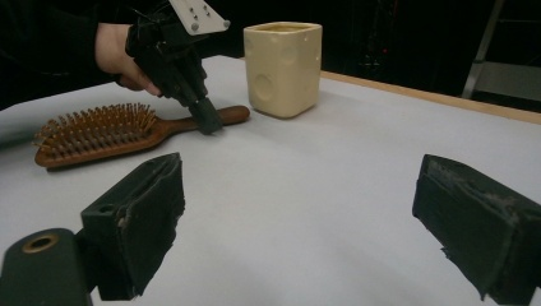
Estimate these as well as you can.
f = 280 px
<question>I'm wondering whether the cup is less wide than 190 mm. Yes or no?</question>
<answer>Yes</answer>
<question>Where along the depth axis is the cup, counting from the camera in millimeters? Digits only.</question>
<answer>324</answer>
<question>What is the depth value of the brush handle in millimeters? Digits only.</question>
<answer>355</answer>
